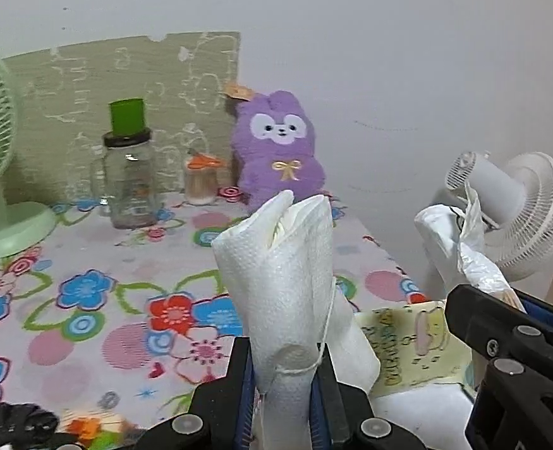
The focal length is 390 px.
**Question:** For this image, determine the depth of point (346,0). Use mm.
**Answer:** Around 618mm.

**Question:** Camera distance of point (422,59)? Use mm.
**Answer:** Around 698mm.

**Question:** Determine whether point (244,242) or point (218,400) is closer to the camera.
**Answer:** Point (218,400).

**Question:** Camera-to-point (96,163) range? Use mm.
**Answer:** Around 638mm.

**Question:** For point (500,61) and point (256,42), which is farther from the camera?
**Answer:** Point (500,61).

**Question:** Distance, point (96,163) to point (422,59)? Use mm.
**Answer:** Around 656mm.

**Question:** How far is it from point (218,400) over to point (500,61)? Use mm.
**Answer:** Around 942mm.

